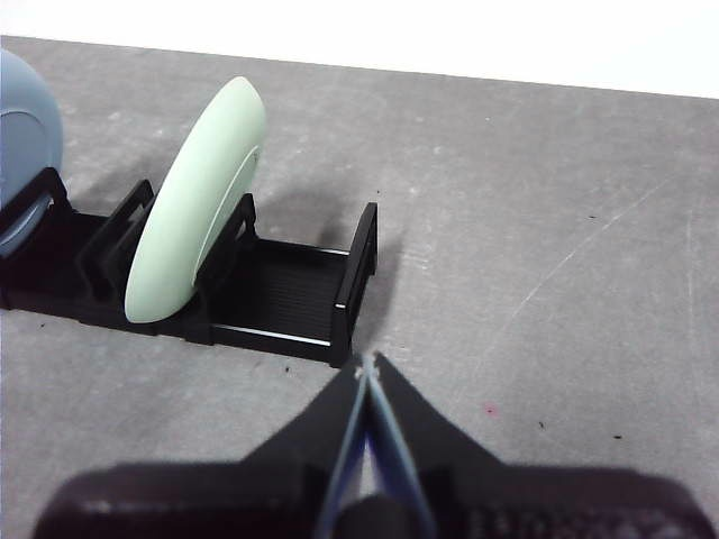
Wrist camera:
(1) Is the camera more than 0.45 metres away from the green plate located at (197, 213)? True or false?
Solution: false
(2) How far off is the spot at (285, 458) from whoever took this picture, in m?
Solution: 0.079 metres
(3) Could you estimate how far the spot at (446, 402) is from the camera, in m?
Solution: 0.387 metres
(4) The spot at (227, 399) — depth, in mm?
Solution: 388 millimetres
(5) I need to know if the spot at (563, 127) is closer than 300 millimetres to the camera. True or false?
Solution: false
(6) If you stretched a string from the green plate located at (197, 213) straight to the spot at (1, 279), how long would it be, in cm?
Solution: 25.7 centimetres
